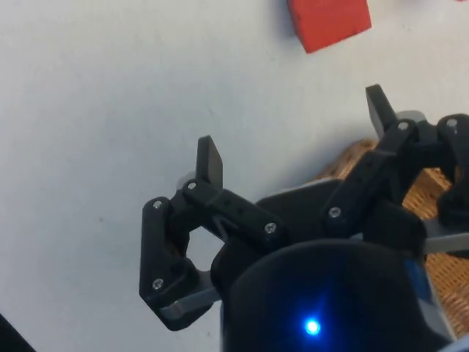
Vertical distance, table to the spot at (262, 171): 0.0 inches.
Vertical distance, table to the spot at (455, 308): 1.1 inches.
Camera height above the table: 14.8 inches.
